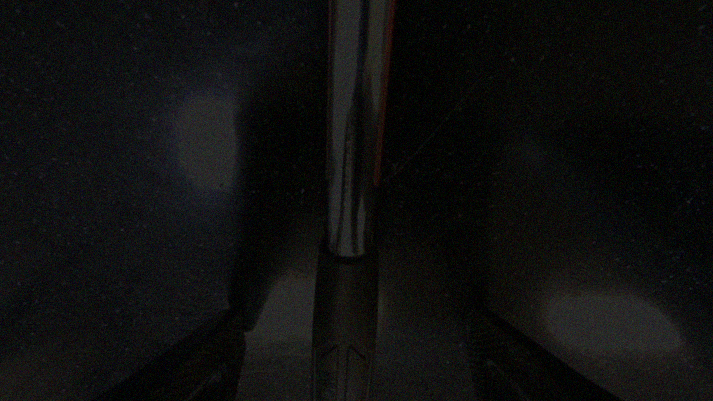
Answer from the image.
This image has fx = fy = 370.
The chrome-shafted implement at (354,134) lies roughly 5.4 centimeters from the fingertips.
